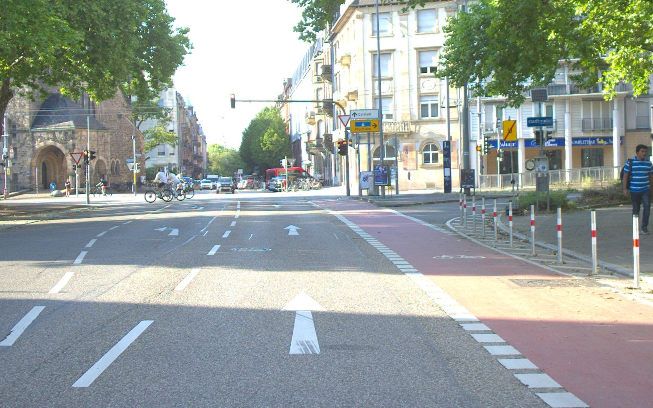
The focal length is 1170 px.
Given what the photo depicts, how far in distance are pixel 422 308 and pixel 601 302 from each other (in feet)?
6.88

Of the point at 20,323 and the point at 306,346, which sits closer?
the point at 306,346

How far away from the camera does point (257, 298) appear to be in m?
13.7

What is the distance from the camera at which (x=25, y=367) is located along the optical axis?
896cm

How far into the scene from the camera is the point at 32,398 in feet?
25.1

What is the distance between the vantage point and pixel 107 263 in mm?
18370

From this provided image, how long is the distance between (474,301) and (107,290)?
4.64 m

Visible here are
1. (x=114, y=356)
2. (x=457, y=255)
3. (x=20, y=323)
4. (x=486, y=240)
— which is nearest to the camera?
(x=114, y=356)

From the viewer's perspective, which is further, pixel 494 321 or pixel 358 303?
pixel 358 303

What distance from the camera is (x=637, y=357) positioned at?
9477 mm

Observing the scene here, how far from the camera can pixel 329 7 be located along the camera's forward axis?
1057 inches

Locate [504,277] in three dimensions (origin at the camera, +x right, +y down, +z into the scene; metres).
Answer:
(2.47, 1.06, 16.03)

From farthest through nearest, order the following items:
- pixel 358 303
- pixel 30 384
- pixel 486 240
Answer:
pixel 486 240 > pixel 358 303 > pixel 30 384

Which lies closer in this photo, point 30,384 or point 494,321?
point 30,384

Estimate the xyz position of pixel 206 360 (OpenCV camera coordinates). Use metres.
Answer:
(-0.92, 1.26, 9.19)

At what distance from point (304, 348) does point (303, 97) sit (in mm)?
57452

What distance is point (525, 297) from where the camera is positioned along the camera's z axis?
45.1 ft

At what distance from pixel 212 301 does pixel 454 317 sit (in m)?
2.91

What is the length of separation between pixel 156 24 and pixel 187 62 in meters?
3.64

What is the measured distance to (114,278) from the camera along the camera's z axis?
1599cm

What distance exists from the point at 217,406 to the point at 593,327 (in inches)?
195

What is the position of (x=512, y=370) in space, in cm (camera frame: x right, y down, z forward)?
(144, 130, 890)

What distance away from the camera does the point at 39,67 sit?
228ft
